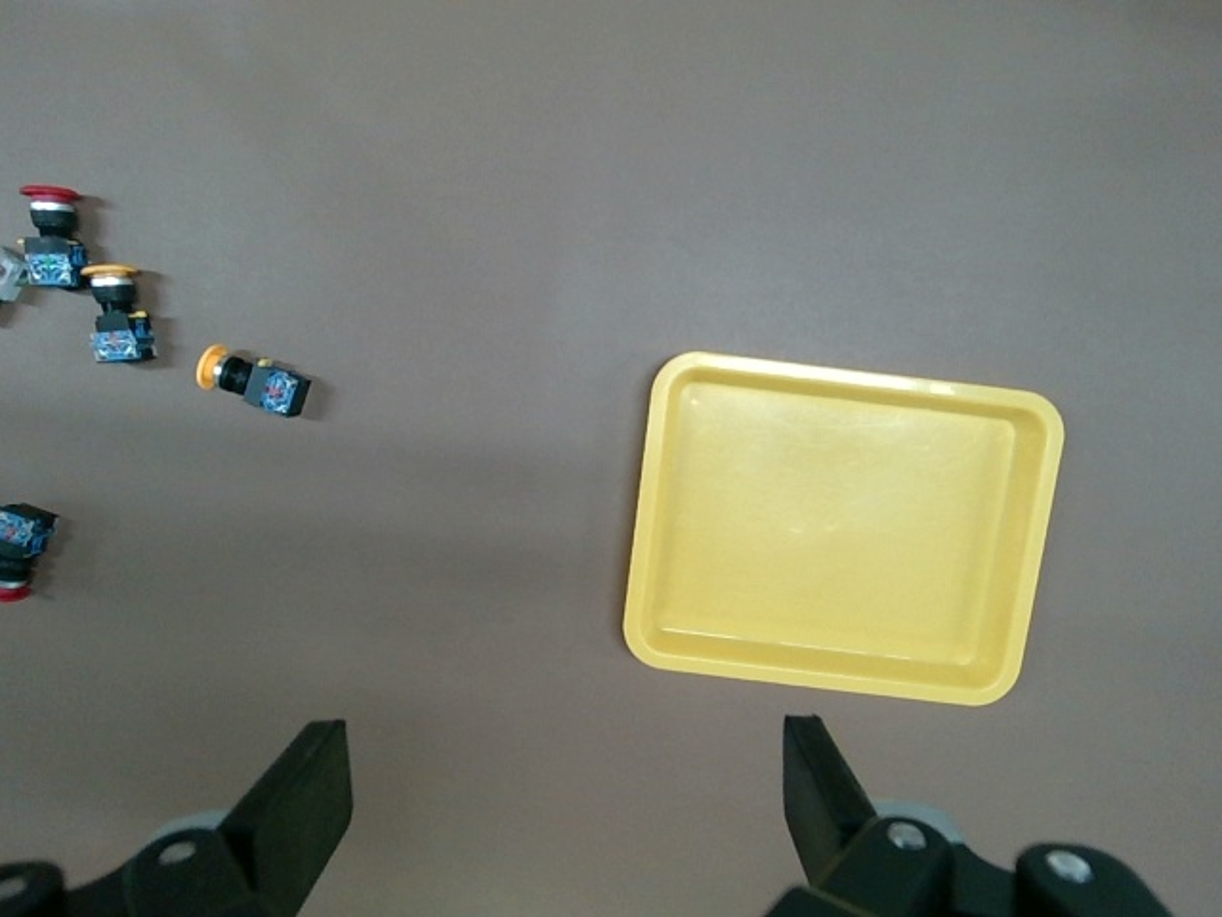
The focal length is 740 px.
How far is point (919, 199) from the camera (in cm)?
59.5
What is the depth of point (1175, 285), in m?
0.60
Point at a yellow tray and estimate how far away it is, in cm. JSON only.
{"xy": [842, 524], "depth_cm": 62.9}
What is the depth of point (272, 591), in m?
0.65
